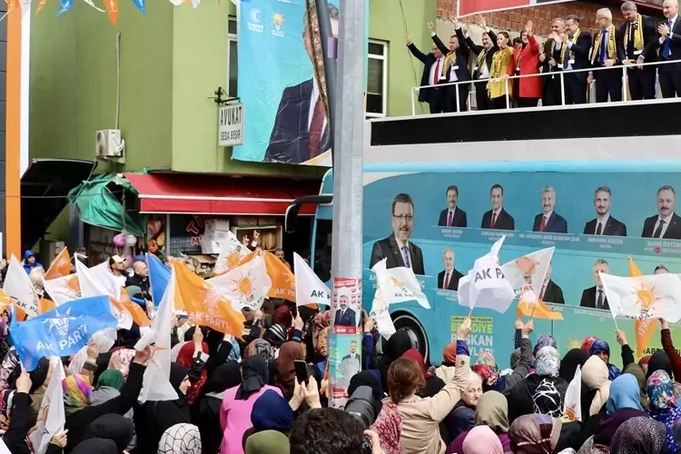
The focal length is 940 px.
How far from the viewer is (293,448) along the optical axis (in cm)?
337

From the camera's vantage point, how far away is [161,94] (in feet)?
65.8

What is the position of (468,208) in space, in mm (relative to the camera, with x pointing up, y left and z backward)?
(255, -1746, -12819)

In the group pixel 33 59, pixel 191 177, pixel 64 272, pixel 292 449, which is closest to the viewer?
pixel 292 449

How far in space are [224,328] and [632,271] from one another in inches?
156

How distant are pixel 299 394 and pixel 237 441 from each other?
0.52 m

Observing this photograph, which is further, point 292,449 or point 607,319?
point 607,319

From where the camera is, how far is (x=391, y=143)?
573 inches

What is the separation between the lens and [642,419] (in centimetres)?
458

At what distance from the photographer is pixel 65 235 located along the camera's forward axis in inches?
924

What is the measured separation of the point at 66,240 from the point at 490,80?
43.2ft

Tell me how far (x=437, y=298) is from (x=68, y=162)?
471 inches

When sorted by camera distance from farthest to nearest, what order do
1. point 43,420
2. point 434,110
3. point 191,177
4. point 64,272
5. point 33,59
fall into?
point 33,59, point 191,177, point 434,110, point 64,272, point 43,420

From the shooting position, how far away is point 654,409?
20.7 feet

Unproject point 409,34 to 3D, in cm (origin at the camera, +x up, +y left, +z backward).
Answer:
(449, -163, -2203)

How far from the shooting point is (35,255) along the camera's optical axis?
24.1 meters

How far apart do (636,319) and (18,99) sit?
54.1ft

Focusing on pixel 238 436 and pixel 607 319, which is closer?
pixel 238 436

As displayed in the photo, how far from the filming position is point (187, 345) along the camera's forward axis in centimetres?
850

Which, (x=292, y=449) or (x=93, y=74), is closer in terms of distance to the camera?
(x=292, y=449)

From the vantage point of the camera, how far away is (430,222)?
1330 cm

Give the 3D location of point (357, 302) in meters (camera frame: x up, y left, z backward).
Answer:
(-0.56, -0.12, -6.92)

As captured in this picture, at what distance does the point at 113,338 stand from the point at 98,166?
14.6 m
